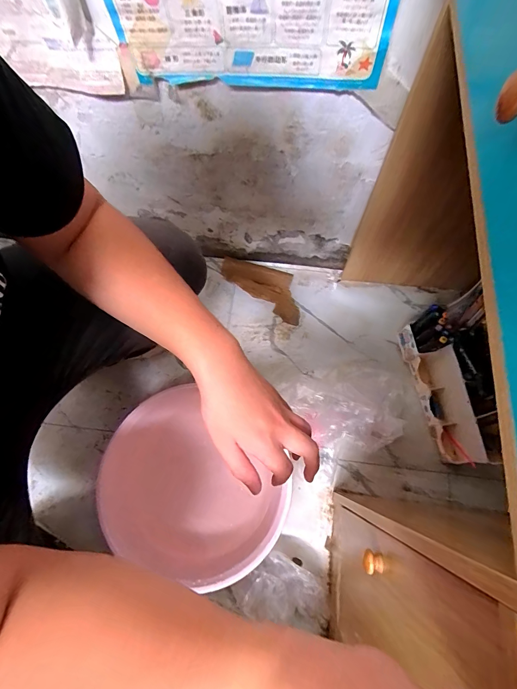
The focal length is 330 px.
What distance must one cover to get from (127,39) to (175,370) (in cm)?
61.8

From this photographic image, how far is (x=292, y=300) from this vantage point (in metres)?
0.87

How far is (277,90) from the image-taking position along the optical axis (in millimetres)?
488

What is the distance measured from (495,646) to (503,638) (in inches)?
0.40

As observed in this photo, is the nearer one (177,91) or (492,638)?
(492,638)

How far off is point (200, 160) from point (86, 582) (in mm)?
653

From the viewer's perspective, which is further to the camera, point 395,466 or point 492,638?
point 395,466

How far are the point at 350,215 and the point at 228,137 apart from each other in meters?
0.30

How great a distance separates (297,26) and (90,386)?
80.5cm

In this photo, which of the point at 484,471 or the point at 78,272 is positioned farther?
the point at 484,471

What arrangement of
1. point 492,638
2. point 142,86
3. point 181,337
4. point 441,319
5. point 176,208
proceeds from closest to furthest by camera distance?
1. point 492,638
2. point 181,337
3. point 142,86
4. point 441,319
5. point 176,208

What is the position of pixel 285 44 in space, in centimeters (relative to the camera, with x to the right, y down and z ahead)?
(3.5, -39.5, 43.6)

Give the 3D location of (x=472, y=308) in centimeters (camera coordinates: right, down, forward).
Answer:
(48.0, -8.1, 74.1)

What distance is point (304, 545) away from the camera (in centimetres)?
68.6

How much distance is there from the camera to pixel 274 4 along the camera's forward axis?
1.316 ft

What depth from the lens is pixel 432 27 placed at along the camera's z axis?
0.41 metres

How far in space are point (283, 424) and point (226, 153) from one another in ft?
1.68

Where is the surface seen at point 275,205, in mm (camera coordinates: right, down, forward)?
(37, -300, 714)

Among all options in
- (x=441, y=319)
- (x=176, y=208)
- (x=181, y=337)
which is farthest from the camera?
(x=176, y=208)

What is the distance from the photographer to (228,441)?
351 mm

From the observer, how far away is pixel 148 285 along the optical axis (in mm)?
358

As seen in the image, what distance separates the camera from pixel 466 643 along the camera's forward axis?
226 millimetres

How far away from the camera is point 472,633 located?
223 mm
